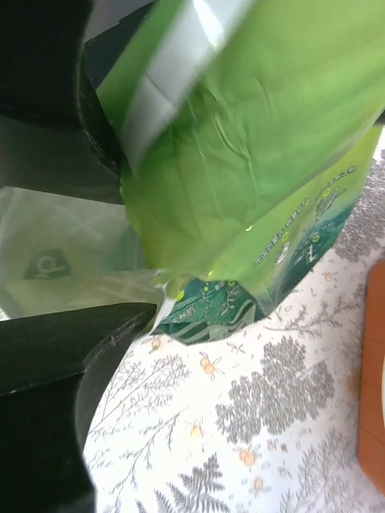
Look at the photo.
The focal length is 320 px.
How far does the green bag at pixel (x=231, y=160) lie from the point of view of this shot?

~8.4 cm.

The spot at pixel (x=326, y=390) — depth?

~32.7 cm.

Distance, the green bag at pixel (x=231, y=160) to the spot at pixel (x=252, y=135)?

~0.8 cm.

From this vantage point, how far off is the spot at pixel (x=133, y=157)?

~9.2 cm.

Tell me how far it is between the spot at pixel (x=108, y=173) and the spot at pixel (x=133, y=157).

~0.9 cm.

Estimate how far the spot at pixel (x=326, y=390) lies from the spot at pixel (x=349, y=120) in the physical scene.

~32.2 cm.

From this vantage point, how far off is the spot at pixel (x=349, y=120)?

~7.8 cm.

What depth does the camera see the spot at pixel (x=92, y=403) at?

~7.8 cm.

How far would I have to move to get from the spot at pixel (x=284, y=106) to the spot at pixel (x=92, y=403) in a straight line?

~8.7 cm.

